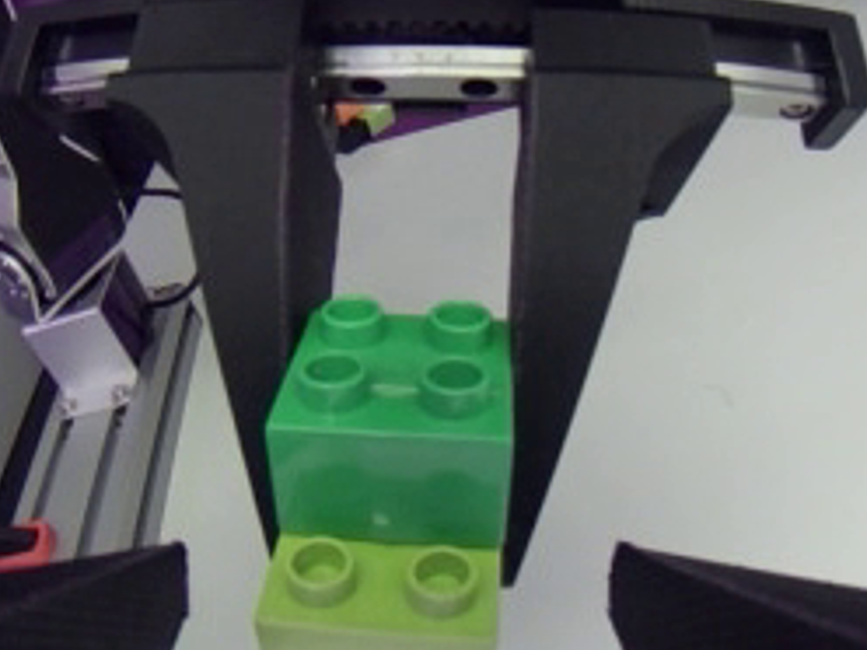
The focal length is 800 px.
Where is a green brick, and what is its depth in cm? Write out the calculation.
Pixel: (375, 613)
Edges: (256, 615), (493, 633)
Size in the image = sqrt((493 - 256)^2 + (633 - 615)^2) = 238 px
Actual size ≈ 3.0 cm
Depth = focal length * actual size / size in the image = 800 * 3.0 / 238 = 10.1 cm
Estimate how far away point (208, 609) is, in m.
0.378
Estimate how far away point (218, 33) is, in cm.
11.7
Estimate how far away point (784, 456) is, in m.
0.354
